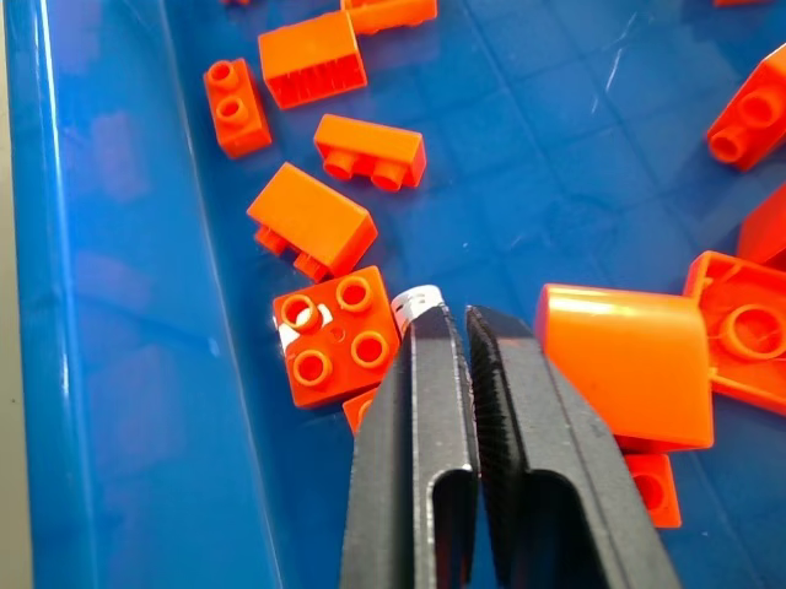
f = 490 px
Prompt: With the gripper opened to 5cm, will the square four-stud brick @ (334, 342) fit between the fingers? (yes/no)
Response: Yes.

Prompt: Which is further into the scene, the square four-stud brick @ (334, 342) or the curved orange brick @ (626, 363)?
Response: The square four-stud brick.

